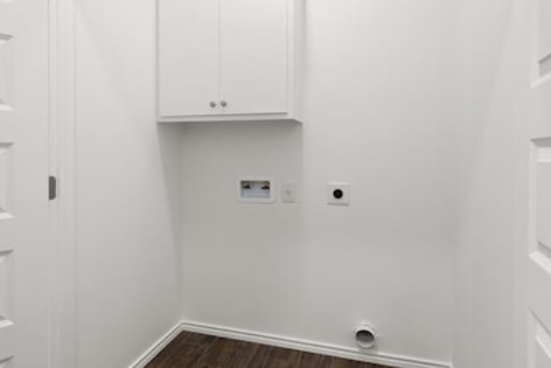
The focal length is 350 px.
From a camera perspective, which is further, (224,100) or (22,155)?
(224,100)

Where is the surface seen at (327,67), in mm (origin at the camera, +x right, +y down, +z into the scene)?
(306, -707, 2093)

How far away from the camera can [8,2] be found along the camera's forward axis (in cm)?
107

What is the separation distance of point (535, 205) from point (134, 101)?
1812 mm

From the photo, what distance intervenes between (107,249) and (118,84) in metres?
0.85

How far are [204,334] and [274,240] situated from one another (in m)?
0.82

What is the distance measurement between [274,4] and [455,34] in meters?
0.99

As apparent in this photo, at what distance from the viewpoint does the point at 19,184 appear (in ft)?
3.82

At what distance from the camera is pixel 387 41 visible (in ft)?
6.54

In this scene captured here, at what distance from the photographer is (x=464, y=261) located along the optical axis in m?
1.84

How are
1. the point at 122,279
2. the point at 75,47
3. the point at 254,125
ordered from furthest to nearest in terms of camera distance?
the point at 254,125 → the point at 122,279 → the point at 75,47

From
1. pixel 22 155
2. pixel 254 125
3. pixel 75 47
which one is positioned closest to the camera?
pixel 22 155

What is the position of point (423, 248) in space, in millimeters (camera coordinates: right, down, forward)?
(818, 348, 2073)

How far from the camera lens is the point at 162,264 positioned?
2.24 metres

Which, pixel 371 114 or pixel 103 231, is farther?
pixel 371 114

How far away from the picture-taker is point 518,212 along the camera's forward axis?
0.96 m

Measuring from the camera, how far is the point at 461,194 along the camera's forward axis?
1.89 meters

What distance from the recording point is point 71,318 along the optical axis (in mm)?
1468

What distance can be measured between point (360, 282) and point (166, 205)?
1.28 m

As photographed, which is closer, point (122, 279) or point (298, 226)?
point (122, 279)

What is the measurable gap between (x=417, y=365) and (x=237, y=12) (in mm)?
2220

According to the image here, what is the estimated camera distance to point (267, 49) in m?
1.89

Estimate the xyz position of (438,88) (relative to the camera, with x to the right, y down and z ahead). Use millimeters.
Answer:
(889, -536, 1961)
